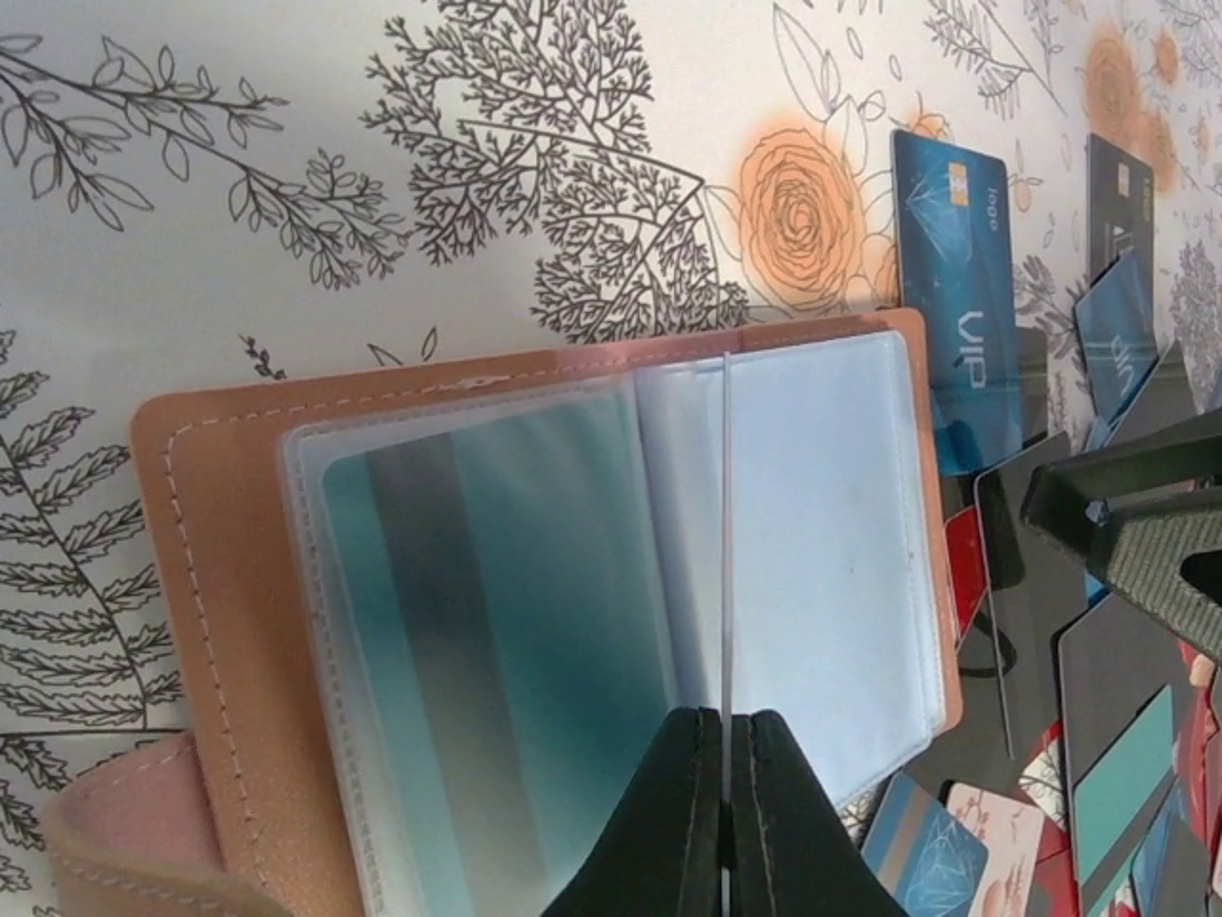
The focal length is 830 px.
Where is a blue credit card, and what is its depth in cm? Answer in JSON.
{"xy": [1116, 304], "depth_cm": 28.0}
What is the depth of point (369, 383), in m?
0.12
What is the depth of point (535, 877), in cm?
12.1
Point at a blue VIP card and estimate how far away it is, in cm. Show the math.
Location: (953, 218)
Opposite edges: (947, 144), (972, 470)
Size in pixels = √((972 − 947)² + (470 − 144)²) = 327 px
Actual size ≈ 8.5 cm
Depth = focal length × actual size / size in pixels = 830 × 8.5 / 327 = 21.6 cm
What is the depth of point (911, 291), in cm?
20.3
